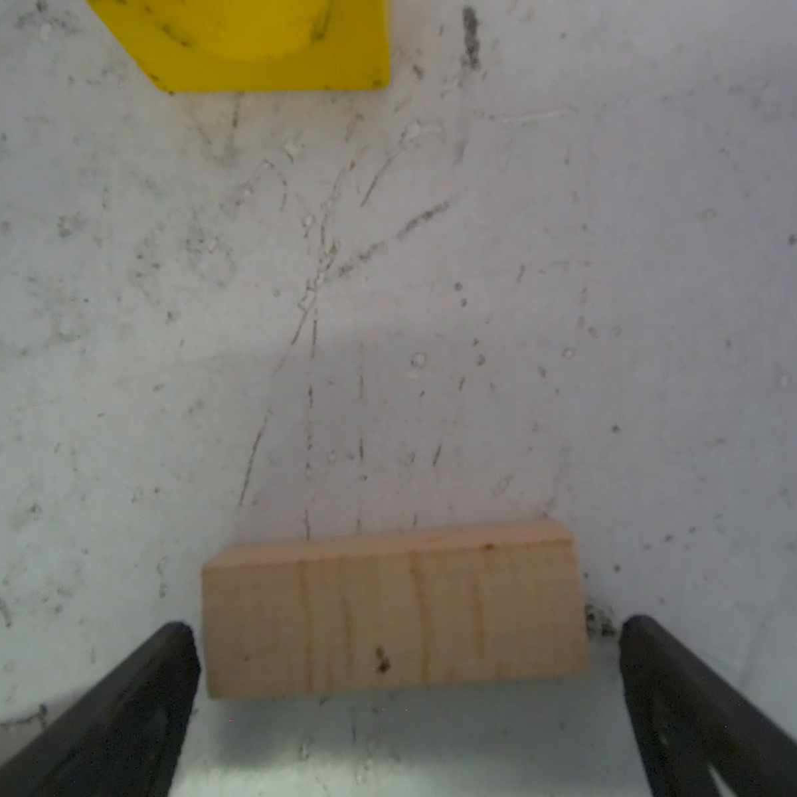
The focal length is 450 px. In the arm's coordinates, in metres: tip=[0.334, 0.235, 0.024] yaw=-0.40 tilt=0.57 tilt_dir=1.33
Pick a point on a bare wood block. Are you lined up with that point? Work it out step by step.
Bare wood block: pixel (447, 604)
Going straight down, the gripper lands at: (397, 641)
Offset right in the image: about 0.010 m
Offset up in the image: about 0.009 m
Image right, in the arm's axes = (cos(yaw), sin(yaw)) = (cos(-0.40), sin(-0.40)) = (0.921, -0.389)
Image up, in the arm's axes = (-sin(yaw), cos(yaw)) = (0.389, 0.921)
Move = offset right * image right + offset up * image up = 0.010 * (0.921, -0.389) + 0.009 * (0.389, 0.921) = (0.013, 0.004) m
Goal = tip + move = (0.334, 0.235) + (0.013, 0.004) = (0.347, 0.239) m
Length of the move = sqrt(0.013^2 + 0.004^2) = 0.014 m
Lined up (within 0.02 m)? 0.014 < 0.02, so yes
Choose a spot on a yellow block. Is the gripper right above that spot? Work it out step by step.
Yellow block: pixel (204, 45)
Going straight down, the gripper lands at: (397, 641)
Offset right in the image: about -0.042 m
Offset up in the image: about 0.121 m
Image right, in the arm's axes = (cos(yaw), sin(yaw)) = (cos(-0.40), sin(-0.40)) = (0.921, -0.389)
Image up, in the arm's axes = (-sin(yaw), cos(yaw)) = (0.389, 0.921)
Move = offset right * image right + offset up * image up = -0.042 * (0.921, -0.389) + 0.121 * (0.389, 0.921) = (0.008, 0.128) m
Goal = tip + move = (0.334, 0.235) + (0.008, 0.128) = (0.342, 0.363) m
Length of the move = sqrt(0.008^2 + 0.128^2) = 0.128 m
Lined up (within 0.02 m)? 0.128 >= 0.02, so no
